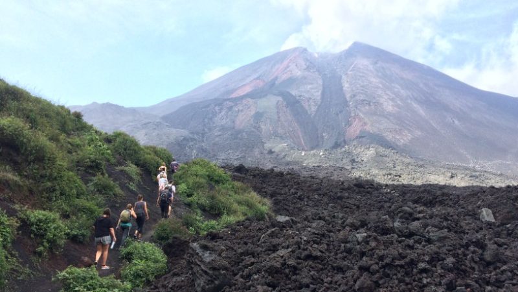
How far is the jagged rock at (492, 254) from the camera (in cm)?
704.7
